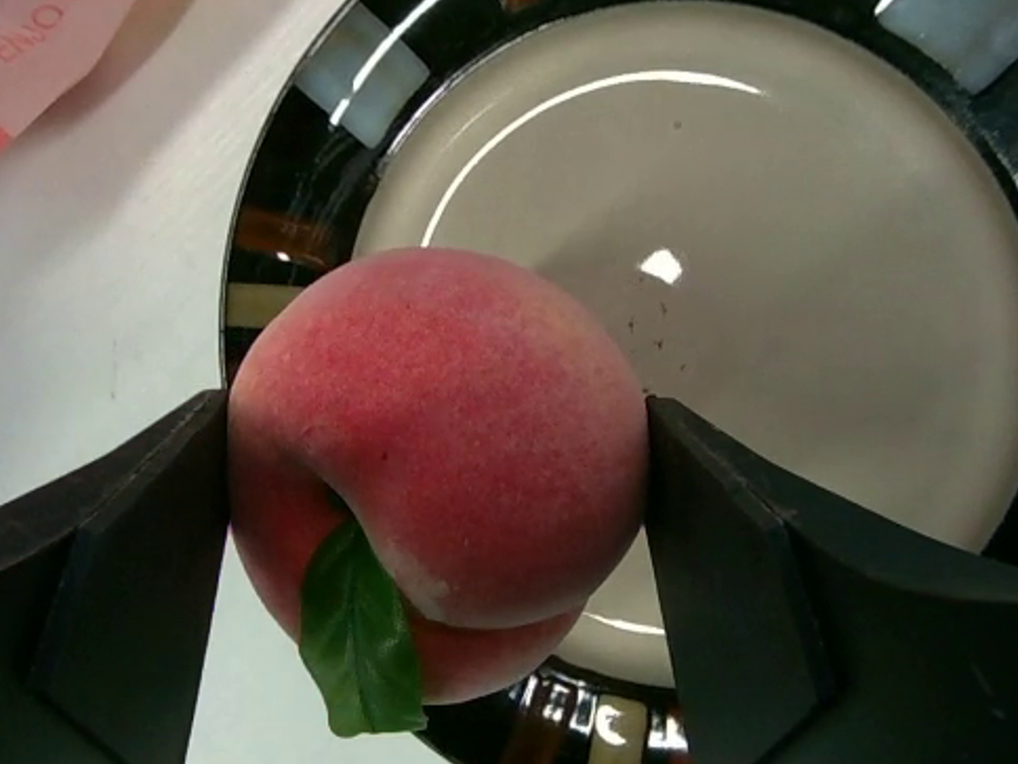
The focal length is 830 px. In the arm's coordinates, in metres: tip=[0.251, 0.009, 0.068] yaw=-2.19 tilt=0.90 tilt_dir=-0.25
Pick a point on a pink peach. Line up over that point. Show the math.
Pink peach: at (444, 468)
Going straight down, the gripper lands at: (438, 413)
Error right in the image ≈ 0.016 m
Error up in the image ≈ -0.002 m
Image right, in the arm's axes = (cos(yaw), sin(yaw)) = (cos(-2.19), sin(-2.19)) = (-0.580, -0.814)
Image up, in the arm's axes = (-sin(yaw), cos(yaw)) = (0.814, -0.580)
Move = error right × image right + error up × image up = 0.016 × (-0.580, -0.814) + (-0.002) × (0.814, -0.580) = (-0.011, -0.012) m
New position = tip + move = (0.251, 0.009) + (-0.011, -0.012) = (0.240, -0.003) m
Length of the move = √((-0.011)² + (-0.012)²) = 0.016 m
Lined up before the move (within 0.02 m)? 0.016 < 0.02, so yes
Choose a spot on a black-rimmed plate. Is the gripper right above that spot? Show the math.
Black-rimmed plate: at (1012, 72)
Going straight down, the gripper lands at: (438, 413)
Error right in the image ≈ 0.095 m
Error up in the image ≈ 0.062 m
Image right, in the arm's axes = (cos(yaw), sin(yaw)) = (cos(-2.19), sin(-2.19)) = (-0.580, -0.814)
Image up, in the arm's axes = (-sin(yaw), cos(yaw)) = (0.814, -0.580)
Move = error right × image right + error up × image up = 0.095 × (-0.580, -0.814) + 0.062 × (0.814, -0.580) = (-0.005, -0.113) m
New position = tip + move = (0.251, 0.009) + (-0.005, -0.113) = (0.246, -0.104) m
Length of the move = √((-0.005)² + (-0.113)²) = 0.113 m
Lined up (within 0.02 m)? 0.113 ≥ 0.02, so no
